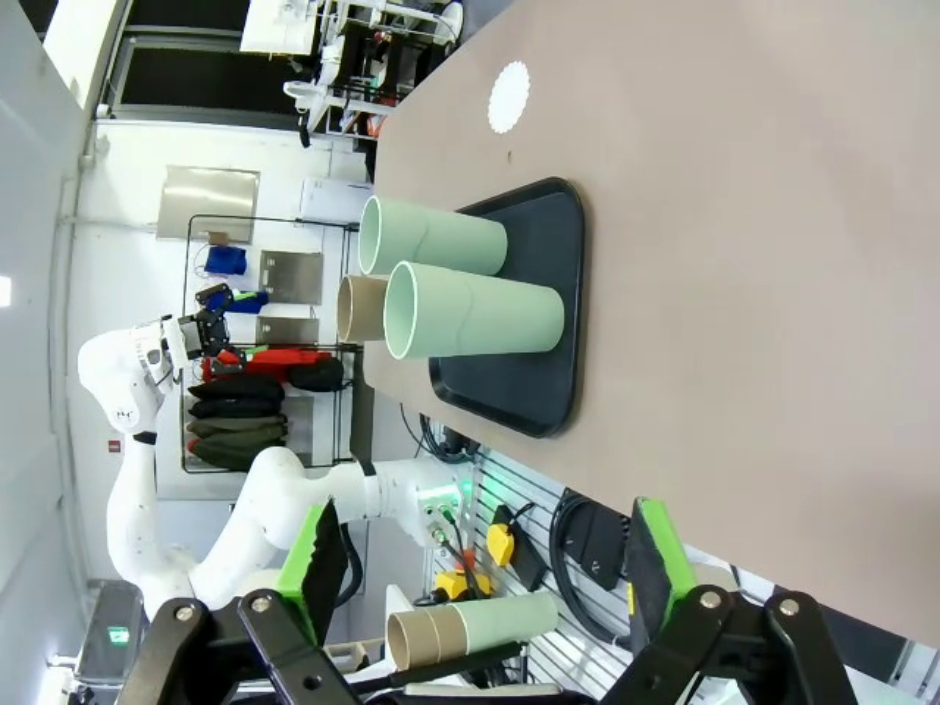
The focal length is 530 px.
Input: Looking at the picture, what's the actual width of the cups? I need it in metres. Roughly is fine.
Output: About 0.07 m, judging by the image.
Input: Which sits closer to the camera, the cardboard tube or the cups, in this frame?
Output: The cups is closer to the camera.
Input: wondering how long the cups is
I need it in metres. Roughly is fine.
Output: I'd put the cups at 0.17 m.
